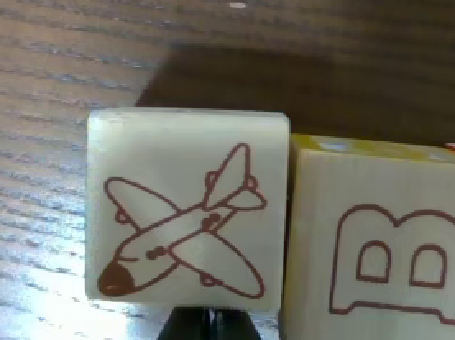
width across the airplane cube @ (188, 166): 2.9 centimeters
